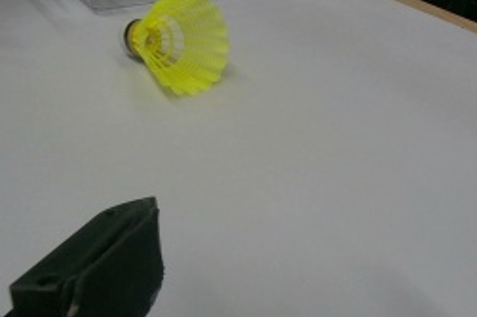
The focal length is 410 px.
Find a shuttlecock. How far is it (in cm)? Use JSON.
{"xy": [177, 40], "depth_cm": 28.0}
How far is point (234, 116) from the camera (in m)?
0.27
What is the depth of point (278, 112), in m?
0.28
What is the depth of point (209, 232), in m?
0.20
